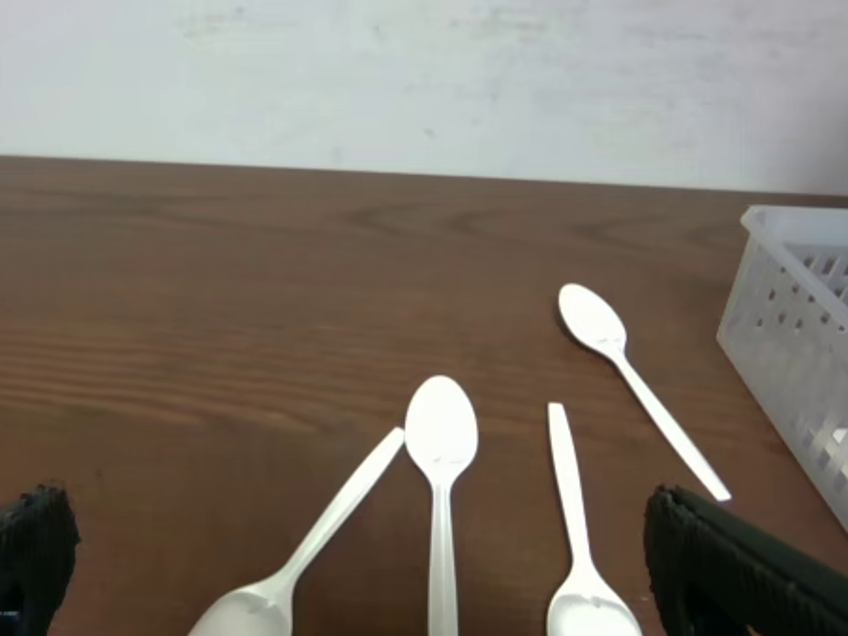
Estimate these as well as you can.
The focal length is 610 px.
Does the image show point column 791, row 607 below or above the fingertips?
In the image, point column 791, row 607 is below the fingertips.
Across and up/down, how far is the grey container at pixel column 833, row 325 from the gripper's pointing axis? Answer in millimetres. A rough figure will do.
To center the grey container at pixel column 833, row 325 on the tool axis, the gripper moves 222 mm right and 59 mm down.
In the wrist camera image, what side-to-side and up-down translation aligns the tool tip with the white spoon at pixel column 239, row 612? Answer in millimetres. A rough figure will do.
Translate 44 mm left and 138 mm down.
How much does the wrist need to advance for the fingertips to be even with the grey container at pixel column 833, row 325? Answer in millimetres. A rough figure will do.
Approximately 175 mm.
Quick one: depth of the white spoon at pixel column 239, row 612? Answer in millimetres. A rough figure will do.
The camera is 235 mm from the white spoon at pixel column 239, row 612.
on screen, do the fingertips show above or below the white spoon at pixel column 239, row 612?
In the shot, the fingertips are above the white spoon at pixel column 239, row 612.
